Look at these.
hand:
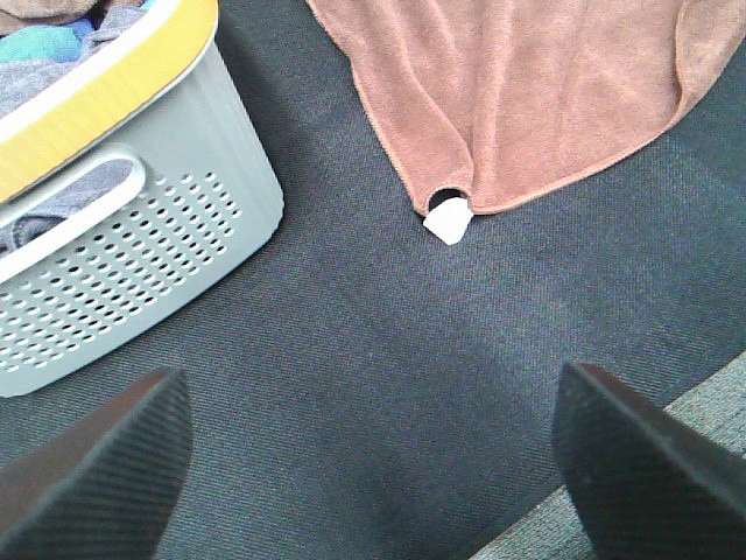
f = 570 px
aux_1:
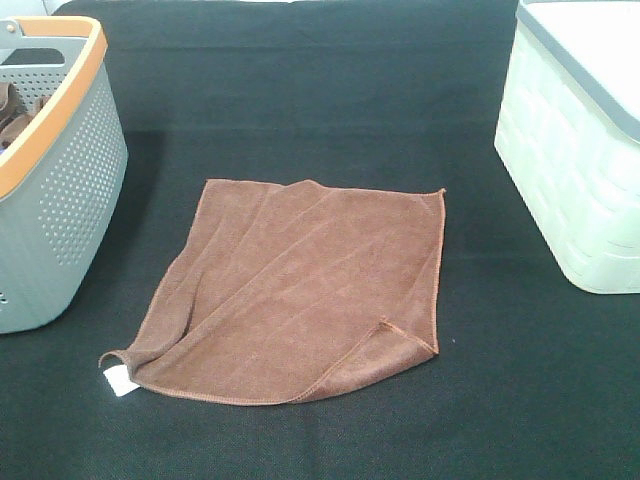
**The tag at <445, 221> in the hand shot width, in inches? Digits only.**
0.9

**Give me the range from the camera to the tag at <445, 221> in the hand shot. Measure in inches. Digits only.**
14.7

